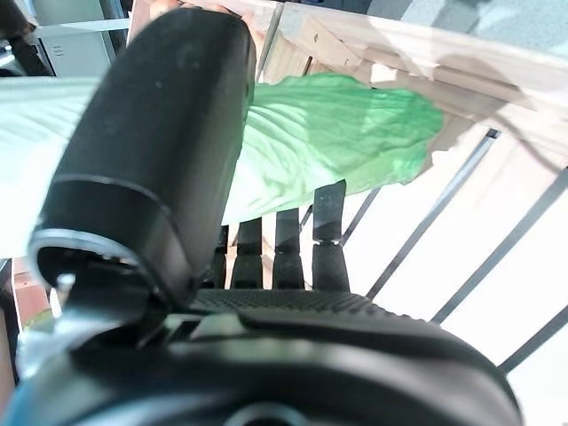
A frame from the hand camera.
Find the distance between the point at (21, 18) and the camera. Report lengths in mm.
124 mm
